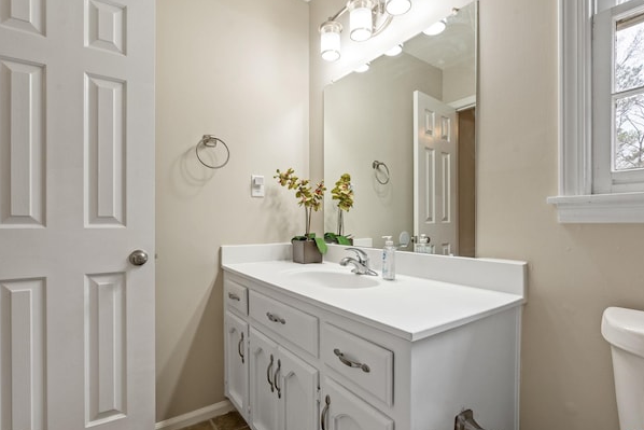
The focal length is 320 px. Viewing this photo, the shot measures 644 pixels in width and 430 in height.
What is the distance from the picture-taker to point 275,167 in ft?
6.40

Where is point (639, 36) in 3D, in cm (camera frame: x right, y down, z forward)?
(87, -49, 88)

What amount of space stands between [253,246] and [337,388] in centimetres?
107

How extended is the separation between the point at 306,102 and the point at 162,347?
5.36ft

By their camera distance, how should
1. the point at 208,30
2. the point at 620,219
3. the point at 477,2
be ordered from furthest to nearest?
the point at 208,30, the point at 477,2, the point at 620,219

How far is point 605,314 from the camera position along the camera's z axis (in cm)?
81

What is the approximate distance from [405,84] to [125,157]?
1.24 metres

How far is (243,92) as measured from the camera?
1839 mm

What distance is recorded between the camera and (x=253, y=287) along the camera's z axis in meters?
1.43

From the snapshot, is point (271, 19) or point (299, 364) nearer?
point (299, 364)

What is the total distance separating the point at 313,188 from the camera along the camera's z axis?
204 centimetres

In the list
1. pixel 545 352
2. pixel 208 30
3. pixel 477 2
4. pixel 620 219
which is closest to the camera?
pixel 620 219

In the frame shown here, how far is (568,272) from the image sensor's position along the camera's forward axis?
954 millimetres

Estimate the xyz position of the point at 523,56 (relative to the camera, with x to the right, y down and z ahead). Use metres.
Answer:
(0.67, -0.52, 1.06)

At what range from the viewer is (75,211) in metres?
1.16

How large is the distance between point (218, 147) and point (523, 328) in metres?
1.60

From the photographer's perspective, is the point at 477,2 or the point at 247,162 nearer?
the point at 477,2

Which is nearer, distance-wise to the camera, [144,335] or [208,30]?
[144,335]

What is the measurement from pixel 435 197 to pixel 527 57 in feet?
1.84

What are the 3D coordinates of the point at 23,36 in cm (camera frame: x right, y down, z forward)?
(-101, -60, 109)

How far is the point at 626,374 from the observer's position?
2.36 ft

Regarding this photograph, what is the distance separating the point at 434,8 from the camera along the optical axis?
1.33 m

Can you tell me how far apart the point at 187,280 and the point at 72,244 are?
599mm
